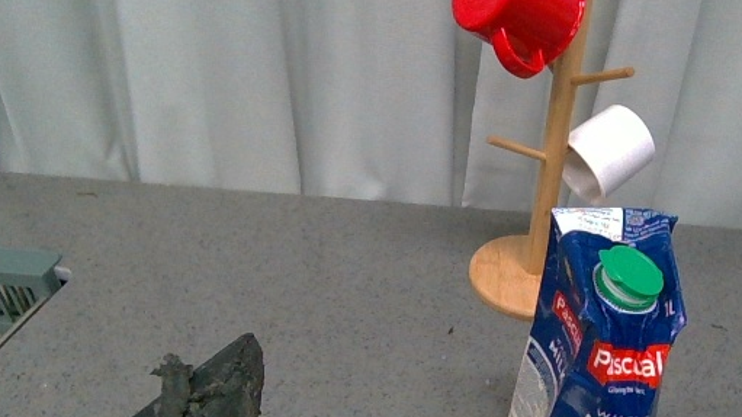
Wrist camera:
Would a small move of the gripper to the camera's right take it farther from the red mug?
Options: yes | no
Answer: no
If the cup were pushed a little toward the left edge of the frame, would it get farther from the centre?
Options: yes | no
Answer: no
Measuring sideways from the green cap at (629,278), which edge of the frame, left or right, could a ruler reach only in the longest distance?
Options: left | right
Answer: left
